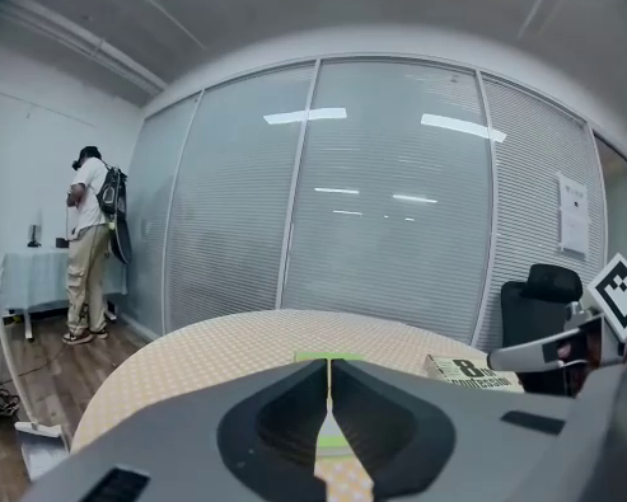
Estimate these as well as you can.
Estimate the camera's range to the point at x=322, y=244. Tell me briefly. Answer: Estimated at 1.017 meters.
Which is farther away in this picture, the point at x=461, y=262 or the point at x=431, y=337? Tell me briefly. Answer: Probably the point at x=461, y=262.
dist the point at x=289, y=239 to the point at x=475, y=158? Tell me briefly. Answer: Best guess: 1.139 meters.
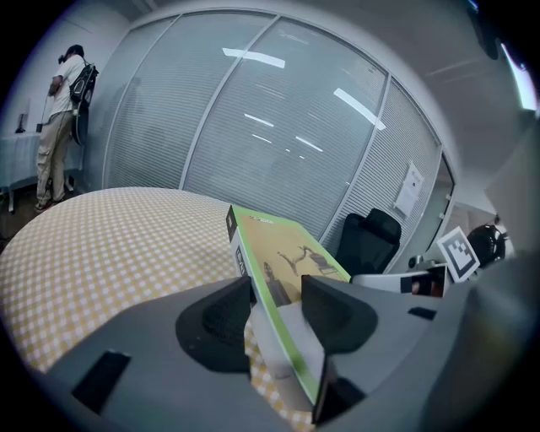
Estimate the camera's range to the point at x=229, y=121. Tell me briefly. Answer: Estimated at 0.674 meters.
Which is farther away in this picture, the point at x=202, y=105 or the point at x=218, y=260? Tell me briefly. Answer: Probably the point at x=202, y=105.
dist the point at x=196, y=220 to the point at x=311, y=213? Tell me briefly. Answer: Best guess: 0.728 meters.
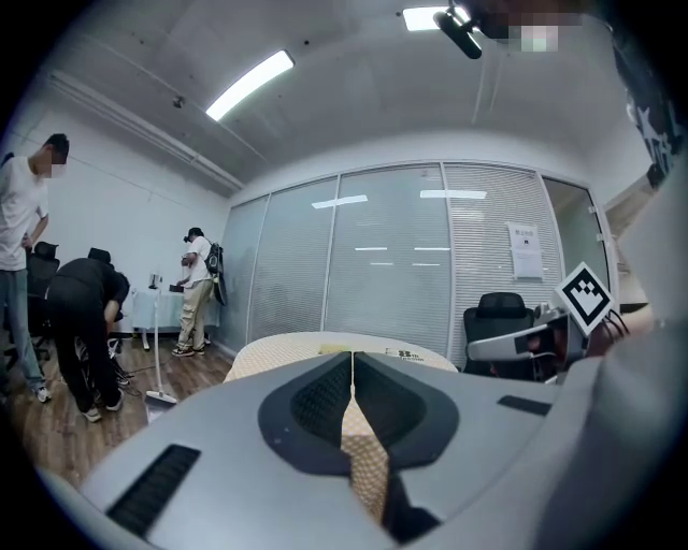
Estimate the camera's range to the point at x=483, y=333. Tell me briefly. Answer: Estimated at 0.876 meters.
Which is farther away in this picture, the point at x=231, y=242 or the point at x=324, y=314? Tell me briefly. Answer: Probably the point at x=231, y=242.
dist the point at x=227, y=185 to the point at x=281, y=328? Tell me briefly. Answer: Best guess: 2.637 meters.
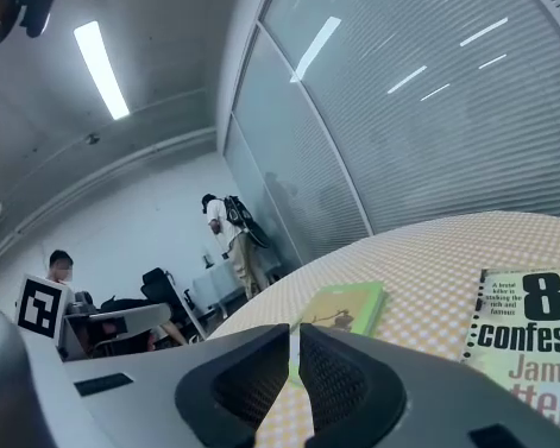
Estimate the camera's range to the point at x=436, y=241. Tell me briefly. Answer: Estimated at 0.389 meters.
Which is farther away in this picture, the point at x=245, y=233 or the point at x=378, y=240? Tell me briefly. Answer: Probably the point at x=245, y=233.
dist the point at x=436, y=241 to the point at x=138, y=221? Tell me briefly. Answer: Best guess: 3.490 meters.
